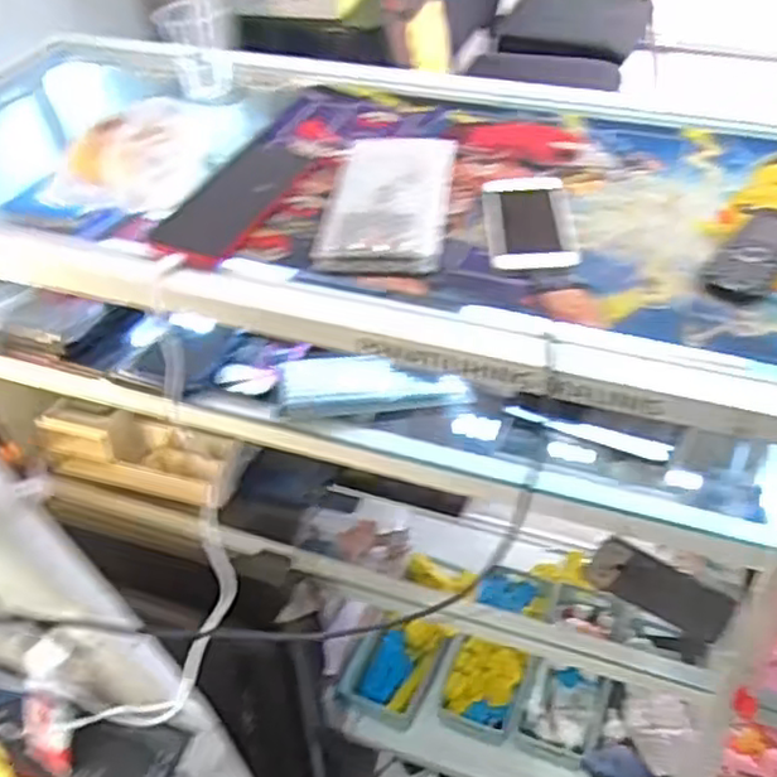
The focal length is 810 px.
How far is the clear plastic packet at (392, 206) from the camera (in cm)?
65.2
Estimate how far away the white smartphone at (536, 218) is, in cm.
63.1
